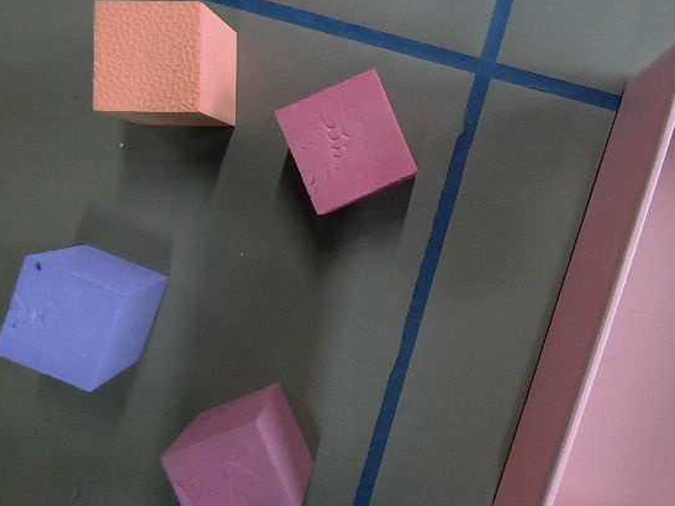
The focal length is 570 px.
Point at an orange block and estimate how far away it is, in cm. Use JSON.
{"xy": [163, 54], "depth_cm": 31.0}
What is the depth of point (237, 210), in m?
0.37
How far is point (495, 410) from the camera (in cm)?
37.1
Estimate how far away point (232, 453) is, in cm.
31.9
